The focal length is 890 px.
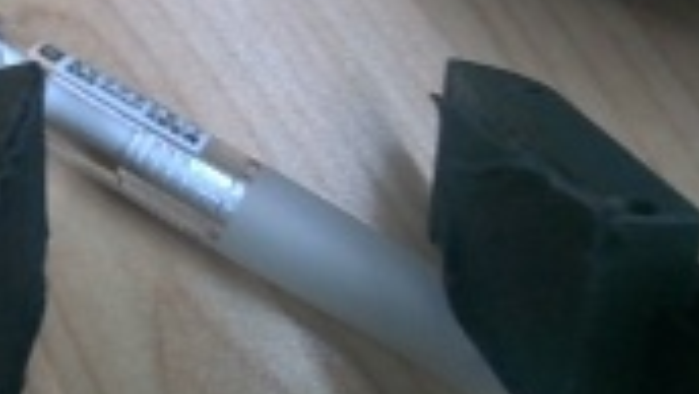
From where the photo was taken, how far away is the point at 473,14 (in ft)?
0.41

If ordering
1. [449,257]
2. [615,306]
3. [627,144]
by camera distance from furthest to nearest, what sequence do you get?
[627,144] → [449,257] → [615,306]

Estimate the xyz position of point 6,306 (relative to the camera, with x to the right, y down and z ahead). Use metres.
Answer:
(-0.028, 0.009, 0.070)

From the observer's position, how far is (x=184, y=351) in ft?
0.34

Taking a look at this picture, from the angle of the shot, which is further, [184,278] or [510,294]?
[184,278]

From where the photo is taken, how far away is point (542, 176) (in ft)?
0.26

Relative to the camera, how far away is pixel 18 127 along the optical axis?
0.246 feet

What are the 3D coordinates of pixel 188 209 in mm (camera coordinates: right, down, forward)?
(-19, 2, 104)

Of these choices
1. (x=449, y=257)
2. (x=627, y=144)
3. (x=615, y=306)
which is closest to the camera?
(x=615, y=306)

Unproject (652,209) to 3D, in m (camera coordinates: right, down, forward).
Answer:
(0.023, 0.001, 0.074)

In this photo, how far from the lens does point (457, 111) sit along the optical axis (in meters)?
0.09

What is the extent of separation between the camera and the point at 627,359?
0.08 m

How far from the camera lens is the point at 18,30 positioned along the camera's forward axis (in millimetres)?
110

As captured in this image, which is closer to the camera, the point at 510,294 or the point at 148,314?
the point at 510,294

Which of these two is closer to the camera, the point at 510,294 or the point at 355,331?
the point at 510,294

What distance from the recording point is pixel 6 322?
7.1 centimetres

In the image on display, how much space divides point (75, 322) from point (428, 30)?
0.199 feet

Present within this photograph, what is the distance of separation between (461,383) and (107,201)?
0.152ft

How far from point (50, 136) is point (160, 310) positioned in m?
0.03

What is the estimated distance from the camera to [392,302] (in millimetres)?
105

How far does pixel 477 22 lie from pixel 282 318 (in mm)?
49

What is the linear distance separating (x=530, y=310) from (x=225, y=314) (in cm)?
4.0

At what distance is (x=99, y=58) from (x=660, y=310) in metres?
0.07
